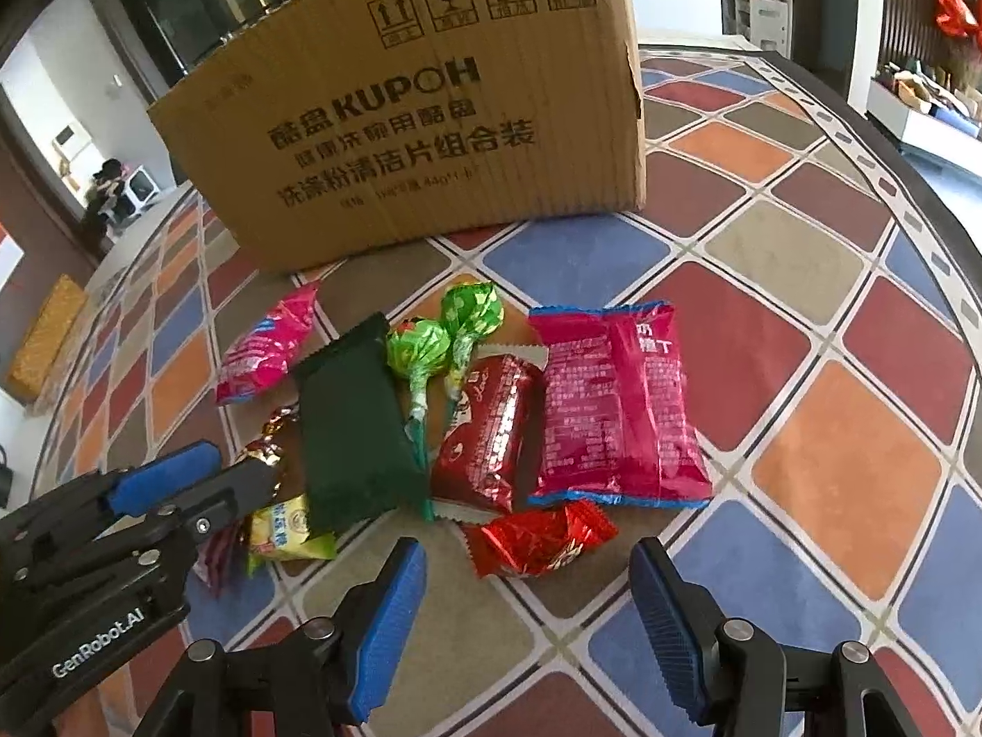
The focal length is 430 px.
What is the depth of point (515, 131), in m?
0.147
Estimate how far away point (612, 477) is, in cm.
12.2
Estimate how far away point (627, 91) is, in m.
0.126
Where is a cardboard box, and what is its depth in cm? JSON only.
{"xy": [423, 94], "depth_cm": 12.9}
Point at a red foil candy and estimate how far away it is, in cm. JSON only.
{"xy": [477, 460], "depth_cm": 12.7}
